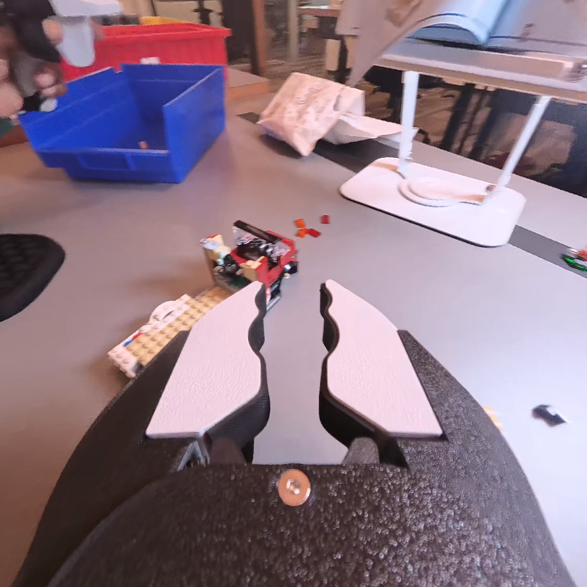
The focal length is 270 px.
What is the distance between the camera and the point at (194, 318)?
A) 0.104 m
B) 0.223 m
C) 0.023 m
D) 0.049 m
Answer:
B
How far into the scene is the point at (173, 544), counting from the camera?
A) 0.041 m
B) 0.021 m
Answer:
A
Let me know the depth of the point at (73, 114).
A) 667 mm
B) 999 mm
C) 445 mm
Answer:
C
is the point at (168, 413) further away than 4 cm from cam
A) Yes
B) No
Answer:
A
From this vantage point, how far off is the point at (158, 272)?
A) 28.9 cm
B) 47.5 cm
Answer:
A
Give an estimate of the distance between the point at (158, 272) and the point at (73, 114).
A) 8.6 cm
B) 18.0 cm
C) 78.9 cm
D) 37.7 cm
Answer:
D
